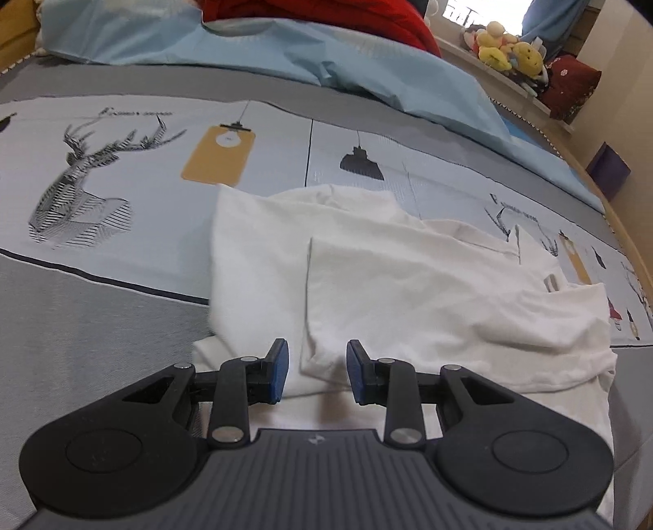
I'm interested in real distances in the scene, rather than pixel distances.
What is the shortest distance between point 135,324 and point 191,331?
0.04m

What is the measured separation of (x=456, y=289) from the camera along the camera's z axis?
0.783 feet

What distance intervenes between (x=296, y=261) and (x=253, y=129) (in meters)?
0.22

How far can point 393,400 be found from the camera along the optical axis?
7.7 centimetres

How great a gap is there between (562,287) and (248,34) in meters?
0.73

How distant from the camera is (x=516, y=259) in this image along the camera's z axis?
1.116 ft

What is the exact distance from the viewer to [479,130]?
20.96 inches

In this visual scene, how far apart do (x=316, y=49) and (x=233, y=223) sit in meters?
0.47

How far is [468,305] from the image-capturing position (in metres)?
0.23

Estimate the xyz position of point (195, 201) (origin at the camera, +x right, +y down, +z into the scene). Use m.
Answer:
(-0.112, -0.066, 0.254)

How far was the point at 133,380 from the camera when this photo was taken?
157 mm

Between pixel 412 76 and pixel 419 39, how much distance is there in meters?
0.11

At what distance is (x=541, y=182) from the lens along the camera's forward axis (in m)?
0.58

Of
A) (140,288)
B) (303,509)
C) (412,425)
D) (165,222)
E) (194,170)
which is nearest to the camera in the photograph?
(303,509)

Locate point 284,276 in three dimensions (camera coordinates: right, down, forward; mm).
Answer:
(-25, 1, 214)

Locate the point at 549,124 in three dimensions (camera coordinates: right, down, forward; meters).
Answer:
(1.080, -0.706, 0.992)

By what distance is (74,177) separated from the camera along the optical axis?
0.749 feet

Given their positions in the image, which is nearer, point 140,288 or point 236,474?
point 236,474

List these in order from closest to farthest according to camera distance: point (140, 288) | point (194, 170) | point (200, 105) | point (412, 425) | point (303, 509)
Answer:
1. point (303, 509)
2. point (412, 425)
3. point (140, 288)
4. point (194, 170)
5. point (200, 105)

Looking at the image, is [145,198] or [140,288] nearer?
[140,288]

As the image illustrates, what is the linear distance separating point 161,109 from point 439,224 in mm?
385

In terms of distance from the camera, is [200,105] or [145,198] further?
[200,105]

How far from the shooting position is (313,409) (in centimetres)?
18.0
